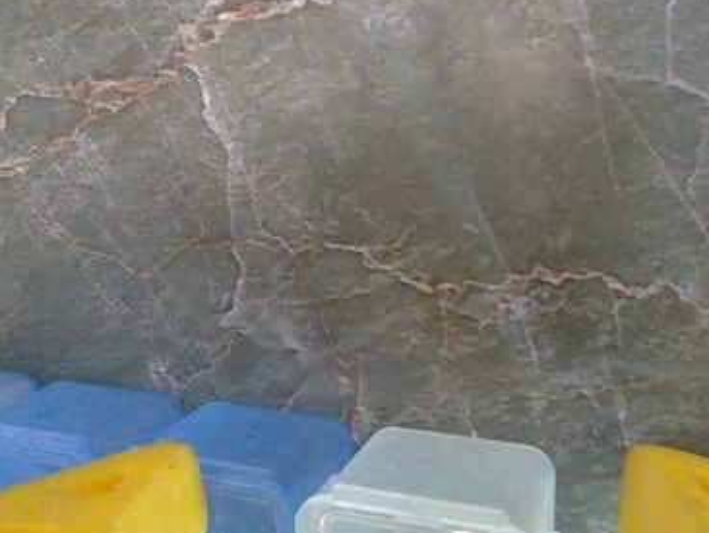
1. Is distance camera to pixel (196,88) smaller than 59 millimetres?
Nope
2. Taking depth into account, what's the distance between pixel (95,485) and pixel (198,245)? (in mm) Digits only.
42
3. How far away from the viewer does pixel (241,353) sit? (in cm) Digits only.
11.9
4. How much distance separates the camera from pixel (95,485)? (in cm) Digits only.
8.4
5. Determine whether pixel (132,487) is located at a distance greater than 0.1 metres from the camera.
Nope
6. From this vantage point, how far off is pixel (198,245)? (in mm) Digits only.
117
